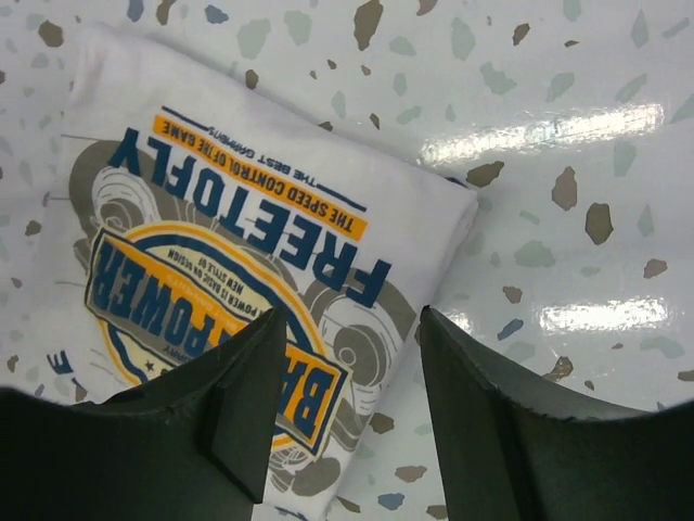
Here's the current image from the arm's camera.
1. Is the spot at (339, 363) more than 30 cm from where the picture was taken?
nope
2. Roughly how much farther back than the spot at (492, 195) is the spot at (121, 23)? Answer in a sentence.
The depth of the spot at (121, 23) minus the depth of the spot at (492, 195) comes out to 4.2 cm.
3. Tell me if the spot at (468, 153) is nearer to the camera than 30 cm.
yep
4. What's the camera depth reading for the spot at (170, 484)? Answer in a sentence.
The spot at (170, 484) lies at roughly 6.1 cm from the camera.
